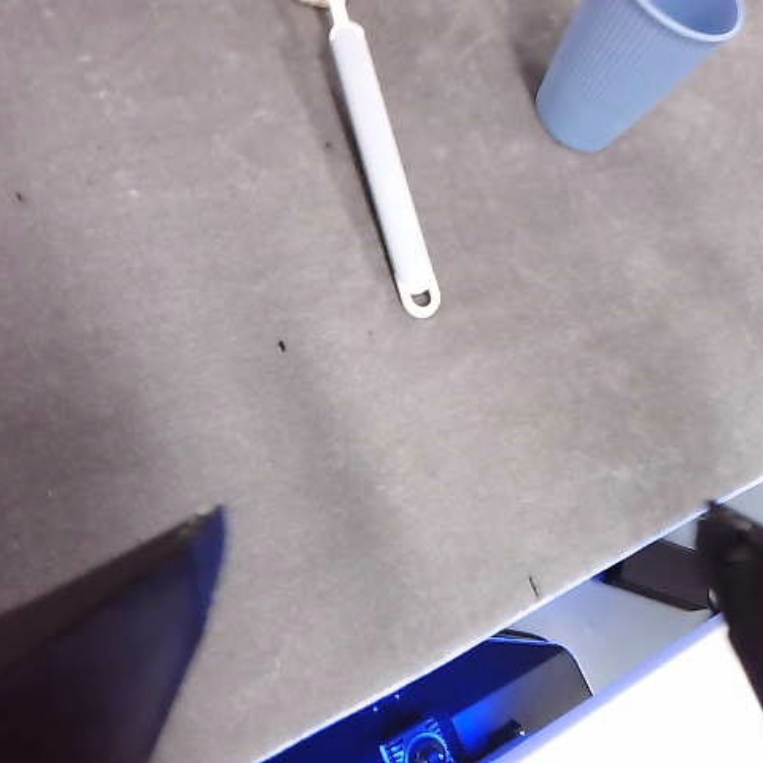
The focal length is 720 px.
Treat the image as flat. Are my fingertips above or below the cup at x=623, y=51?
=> Below
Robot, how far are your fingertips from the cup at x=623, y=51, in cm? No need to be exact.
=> 34 cm
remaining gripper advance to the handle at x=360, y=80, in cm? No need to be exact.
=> 30 cm
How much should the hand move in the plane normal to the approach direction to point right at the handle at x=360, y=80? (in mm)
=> Left 56 mm, then up 87 mm
